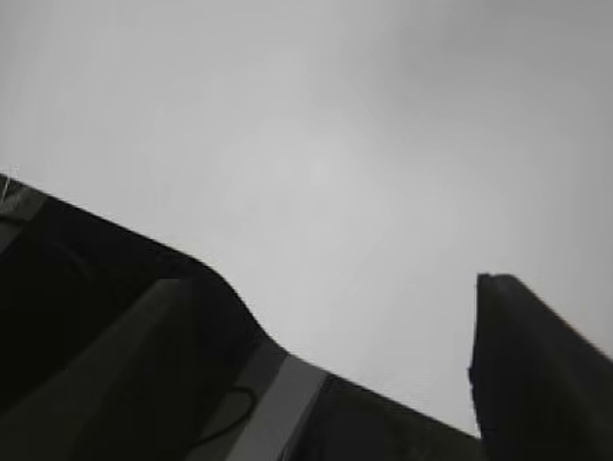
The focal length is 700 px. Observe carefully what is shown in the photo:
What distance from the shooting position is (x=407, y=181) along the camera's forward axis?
27.7 centimetres

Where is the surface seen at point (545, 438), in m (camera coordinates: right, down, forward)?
(0.030, 0.026, 0.087)

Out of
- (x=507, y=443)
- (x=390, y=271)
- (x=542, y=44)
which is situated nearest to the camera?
(x=507, y=443)

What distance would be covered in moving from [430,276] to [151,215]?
121 mm

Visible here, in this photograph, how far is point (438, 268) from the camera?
28.6cm

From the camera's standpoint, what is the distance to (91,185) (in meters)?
0.30

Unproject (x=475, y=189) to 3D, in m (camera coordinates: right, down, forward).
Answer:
(0.067, -0.016, 0.272)

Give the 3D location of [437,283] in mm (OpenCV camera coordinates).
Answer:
(54, 22, 288)

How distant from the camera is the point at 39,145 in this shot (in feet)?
1.00

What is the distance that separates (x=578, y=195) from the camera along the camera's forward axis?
0.869 feet

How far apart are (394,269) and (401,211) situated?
0.084ft

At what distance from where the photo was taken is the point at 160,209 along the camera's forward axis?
302 mm

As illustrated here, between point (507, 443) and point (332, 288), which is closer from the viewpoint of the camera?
point (507, 443)

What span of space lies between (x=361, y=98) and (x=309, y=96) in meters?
0.02

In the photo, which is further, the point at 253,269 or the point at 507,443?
the point at 253,269

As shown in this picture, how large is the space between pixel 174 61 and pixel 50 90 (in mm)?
56

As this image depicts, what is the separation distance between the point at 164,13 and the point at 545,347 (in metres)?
0.23

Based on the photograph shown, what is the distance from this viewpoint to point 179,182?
0.30 meters

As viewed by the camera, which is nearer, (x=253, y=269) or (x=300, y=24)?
(x=300, y=24)

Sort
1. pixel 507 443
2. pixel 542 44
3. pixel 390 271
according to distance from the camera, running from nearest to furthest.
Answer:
pixel 507 443, pixel 542 44, pixel 390 271

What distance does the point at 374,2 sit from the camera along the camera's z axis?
25.7 centimetres

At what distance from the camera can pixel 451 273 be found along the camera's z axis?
285 mm

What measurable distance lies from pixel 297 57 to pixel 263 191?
5.7 cm
